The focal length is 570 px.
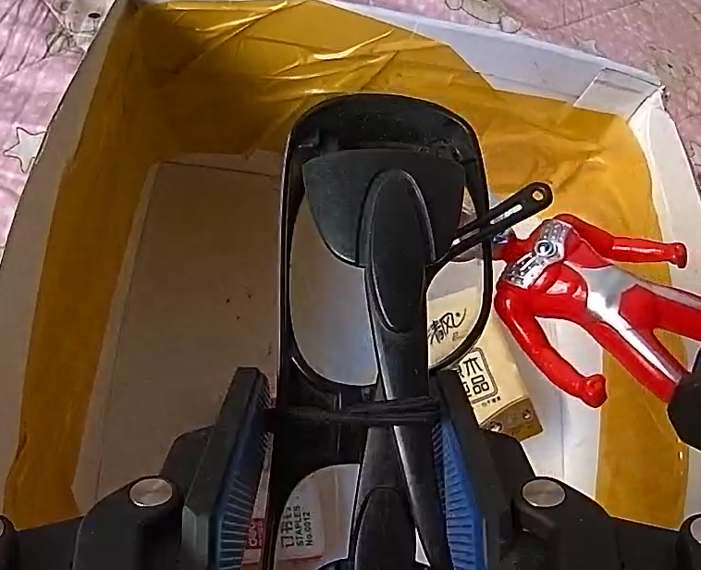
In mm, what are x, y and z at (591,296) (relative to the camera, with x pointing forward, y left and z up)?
(124, -56, -3)

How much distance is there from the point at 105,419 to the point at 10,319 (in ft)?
0.349

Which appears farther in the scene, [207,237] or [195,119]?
[207,237]

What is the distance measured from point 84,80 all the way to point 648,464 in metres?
0.249

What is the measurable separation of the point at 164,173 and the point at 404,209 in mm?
194

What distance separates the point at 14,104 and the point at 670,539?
1.142ft

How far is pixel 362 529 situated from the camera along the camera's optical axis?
9.8cm

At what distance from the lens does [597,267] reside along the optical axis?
4.96 inches

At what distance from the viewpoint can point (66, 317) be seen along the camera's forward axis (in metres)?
0.179

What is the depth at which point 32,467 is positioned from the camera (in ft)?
0.506

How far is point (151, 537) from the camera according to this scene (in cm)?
7.3

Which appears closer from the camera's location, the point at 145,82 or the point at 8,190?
the point at 145,82

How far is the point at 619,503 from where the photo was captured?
20.9cm

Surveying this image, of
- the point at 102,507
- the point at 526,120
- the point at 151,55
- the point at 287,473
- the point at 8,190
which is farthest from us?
the point at 8,190

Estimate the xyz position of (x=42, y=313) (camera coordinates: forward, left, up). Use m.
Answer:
(0.159, 0.096, -0.010)

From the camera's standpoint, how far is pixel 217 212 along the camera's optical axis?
0.902ft

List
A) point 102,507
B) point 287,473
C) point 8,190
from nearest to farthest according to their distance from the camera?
point 102,507, point 287,473, point 8,190

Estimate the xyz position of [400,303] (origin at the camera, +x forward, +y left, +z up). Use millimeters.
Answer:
(112, -10, -4)

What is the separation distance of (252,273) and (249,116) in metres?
0.074

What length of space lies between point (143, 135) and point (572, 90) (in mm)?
189

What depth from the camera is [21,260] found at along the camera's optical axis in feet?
0.460

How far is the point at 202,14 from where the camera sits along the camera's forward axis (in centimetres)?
18.8

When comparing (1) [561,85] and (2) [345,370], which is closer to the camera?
(2) [345,370]
